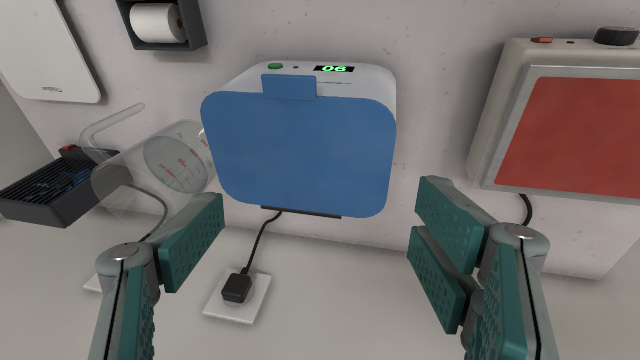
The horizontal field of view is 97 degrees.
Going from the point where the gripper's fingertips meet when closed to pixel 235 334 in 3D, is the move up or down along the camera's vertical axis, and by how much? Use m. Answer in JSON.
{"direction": "down", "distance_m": 0.203}

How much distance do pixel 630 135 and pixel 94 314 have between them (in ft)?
2.32

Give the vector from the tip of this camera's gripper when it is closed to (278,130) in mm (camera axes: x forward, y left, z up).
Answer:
(151, 40, 69)

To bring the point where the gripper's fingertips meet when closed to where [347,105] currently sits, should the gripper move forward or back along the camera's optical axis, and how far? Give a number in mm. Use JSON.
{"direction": "forward", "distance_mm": 121}

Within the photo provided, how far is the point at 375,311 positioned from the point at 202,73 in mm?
431

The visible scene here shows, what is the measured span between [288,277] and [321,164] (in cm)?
27.0

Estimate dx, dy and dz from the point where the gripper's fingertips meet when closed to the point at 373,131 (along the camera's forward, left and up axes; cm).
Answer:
(13.0, -5.0, 6.5)

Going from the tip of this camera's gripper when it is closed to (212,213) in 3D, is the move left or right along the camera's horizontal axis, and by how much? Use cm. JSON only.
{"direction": "left", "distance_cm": 4.7}

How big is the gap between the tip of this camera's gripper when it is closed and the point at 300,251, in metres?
0.42

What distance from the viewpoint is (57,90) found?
448 millimetres

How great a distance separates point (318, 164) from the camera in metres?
0.29

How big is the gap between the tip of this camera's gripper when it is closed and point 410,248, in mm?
49

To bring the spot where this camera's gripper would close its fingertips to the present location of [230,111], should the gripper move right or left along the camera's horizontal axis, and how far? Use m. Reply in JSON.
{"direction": "left", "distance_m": 0.087}

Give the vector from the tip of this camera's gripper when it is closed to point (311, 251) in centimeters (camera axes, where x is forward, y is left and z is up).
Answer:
(40.0, 1.5, -11.3)

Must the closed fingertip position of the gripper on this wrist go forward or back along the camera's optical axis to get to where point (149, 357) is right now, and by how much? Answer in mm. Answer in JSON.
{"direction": "back", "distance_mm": 59}

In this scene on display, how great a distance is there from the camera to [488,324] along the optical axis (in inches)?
2.50

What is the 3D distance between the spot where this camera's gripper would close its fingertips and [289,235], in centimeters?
44.6

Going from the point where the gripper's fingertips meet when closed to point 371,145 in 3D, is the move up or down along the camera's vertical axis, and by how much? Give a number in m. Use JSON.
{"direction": "up", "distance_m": 0.053}

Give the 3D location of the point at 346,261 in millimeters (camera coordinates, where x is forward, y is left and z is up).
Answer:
(508, -47, -146)

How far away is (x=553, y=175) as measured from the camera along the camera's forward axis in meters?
0.30
